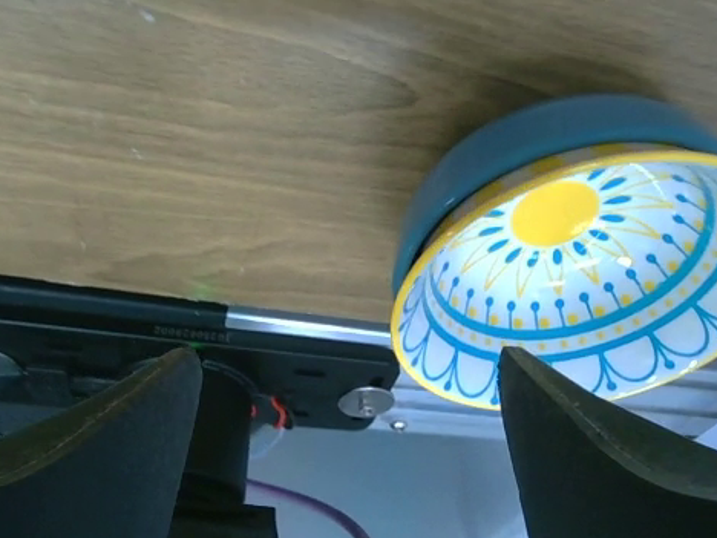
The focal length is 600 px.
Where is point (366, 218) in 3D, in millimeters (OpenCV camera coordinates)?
(3, -19, 230)

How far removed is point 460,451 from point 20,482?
34.1cm

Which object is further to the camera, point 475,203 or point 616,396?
point 616,396

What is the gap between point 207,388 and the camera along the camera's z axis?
0.866 ft

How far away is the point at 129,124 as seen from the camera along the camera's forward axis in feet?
0.637

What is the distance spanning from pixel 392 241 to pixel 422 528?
1.101 ft

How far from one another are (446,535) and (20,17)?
482 mm

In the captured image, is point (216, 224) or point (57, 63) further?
point (216, 224)

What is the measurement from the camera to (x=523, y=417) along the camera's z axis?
0.121 meters

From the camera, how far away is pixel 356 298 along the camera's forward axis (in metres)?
0.265

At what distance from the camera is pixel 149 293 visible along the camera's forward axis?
0.257 metres

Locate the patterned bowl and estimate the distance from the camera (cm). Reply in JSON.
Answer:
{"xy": [596, 267], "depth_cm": 22.9}

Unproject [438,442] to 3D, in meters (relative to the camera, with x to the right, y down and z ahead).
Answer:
(0.050, 0.108, 0.372)

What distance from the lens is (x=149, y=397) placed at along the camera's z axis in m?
0.114

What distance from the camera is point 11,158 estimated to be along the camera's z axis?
20.1 cm

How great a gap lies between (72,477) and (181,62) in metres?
0.131

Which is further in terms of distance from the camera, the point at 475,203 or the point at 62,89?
the point at 62,89

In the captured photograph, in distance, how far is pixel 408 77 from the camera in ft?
0.611
